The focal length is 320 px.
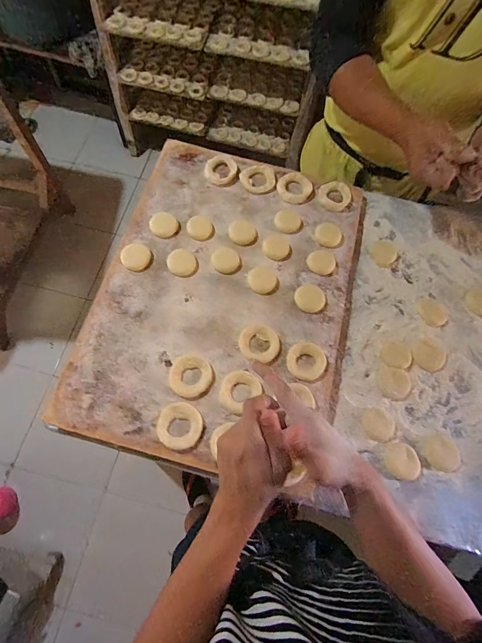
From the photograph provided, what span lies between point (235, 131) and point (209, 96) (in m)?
0.206

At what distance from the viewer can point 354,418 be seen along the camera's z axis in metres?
0.541

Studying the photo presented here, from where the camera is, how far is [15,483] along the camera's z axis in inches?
49.32

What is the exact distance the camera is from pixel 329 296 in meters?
0.600

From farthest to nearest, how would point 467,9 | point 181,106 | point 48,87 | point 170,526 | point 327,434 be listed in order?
1. point 48,87
2. point 181,106
3. point 170,526
4. point 467,9
5. point 327,434

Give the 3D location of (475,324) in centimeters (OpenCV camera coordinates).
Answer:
(43.3, 0.9, 62.3)

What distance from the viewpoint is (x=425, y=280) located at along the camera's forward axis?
0.661 m

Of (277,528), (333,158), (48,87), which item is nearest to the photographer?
(277,528)

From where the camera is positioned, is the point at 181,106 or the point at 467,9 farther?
the point at 181,106

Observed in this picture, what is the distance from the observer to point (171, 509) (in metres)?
1.375

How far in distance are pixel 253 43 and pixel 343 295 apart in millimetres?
1281

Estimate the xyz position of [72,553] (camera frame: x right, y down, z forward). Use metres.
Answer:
(-0.671, 0.927, 1.174)

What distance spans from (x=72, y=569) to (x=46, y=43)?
235.4cm

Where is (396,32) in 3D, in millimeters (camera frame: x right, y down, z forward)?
(259, -480, 600)

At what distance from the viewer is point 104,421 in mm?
476

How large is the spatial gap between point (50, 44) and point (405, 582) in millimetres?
2330

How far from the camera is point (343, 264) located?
2.059 ft

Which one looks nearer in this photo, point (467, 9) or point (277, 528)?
point (277, 528)

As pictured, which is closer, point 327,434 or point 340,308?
point 327,434

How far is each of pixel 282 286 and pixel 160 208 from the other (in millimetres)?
286

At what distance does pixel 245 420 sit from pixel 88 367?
0.312 m

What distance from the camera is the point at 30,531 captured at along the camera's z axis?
3.965 ft

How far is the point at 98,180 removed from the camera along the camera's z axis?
5.553ft
